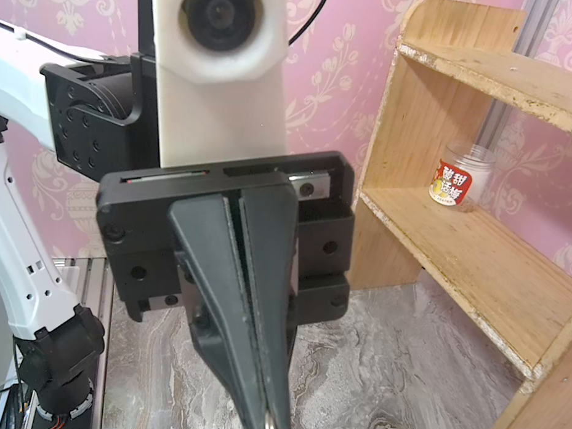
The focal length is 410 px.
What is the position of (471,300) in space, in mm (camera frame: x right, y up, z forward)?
(223, -100, 505)

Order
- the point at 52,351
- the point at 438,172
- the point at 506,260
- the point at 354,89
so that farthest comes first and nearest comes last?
the point at 354,89 → the point at 438,172 → the point at 506,260 → the point at 52,351

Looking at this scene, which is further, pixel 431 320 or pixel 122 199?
pixel 431 320

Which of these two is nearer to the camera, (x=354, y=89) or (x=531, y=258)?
(x=531, y=258)

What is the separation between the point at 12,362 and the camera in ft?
1.85

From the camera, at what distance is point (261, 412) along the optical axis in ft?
0.34

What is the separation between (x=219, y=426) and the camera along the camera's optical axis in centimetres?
53.6

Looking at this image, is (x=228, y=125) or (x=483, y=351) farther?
(x=483, y=351)

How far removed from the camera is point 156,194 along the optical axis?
14.6 centimetres

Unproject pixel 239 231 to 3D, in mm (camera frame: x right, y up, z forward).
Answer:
(-16, -6, 138)

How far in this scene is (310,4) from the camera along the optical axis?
0.69 m

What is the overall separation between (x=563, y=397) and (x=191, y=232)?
0.50 m

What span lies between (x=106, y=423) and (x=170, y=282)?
1.491 feet

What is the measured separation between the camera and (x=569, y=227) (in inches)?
28.29

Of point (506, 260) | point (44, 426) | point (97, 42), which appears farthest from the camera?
point (97, 42)

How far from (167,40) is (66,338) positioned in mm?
432

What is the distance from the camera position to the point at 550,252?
749mm

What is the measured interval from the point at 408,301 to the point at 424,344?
116mm

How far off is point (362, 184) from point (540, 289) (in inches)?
11.70

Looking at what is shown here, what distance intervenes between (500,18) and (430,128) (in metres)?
0.17

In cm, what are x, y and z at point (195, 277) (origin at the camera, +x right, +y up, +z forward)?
(-2.9, -1.9, 12.8)

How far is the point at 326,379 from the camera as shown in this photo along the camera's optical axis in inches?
25.03

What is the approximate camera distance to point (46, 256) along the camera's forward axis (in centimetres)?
43.7
